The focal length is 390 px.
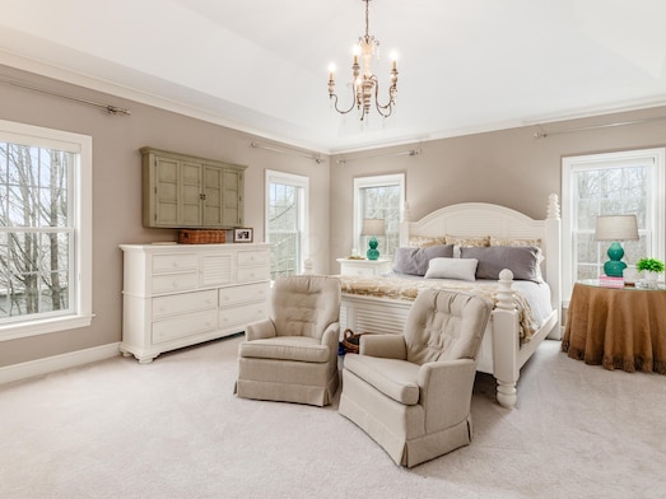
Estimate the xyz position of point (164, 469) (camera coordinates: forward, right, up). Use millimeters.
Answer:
(2104, -897, -1172)

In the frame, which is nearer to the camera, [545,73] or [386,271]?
[545,73]

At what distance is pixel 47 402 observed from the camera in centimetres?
289

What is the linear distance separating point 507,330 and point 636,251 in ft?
8.71

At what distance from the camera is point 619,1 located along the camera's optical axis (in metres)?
2.65

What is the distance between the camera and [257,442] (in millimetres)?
2360

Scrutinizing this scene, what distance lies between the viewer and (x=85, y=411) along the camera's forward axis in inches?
108

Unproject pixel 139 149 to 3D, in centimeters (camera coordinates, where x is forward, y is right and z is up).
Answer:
(405, -201, 104)

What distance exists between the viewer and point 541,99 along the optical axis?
13.9 ft

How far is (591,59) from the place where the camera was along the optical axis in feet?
11.1

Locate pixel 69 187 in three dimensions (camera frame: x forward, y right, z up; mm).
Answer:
(3666, -2470, 581)

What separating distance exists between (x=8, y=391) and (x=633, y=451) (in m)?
4.35

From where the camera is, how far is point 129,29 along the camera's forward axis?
3.10 metres

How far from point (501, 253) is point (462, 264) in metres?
0.49

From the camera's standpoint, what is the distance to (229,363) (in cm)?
376

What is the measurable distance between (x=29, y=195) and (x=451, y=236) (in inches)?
182

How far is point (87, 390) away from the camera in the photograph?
312 centimetres

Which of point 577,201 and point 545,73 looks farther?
point 577,201

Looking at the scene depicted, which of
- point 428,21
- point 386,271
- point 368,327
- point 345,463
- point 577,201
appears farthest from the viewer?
point 386,271

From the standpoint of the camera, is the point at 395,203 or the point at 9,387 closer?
the point at 9,387

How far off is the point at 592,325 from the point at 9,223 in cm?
536

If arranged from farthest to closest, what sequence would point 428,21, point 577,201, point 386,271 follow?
point 386,271, point 577,201, point 428,21

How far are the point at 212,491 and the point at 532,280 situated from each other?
361 centimetres
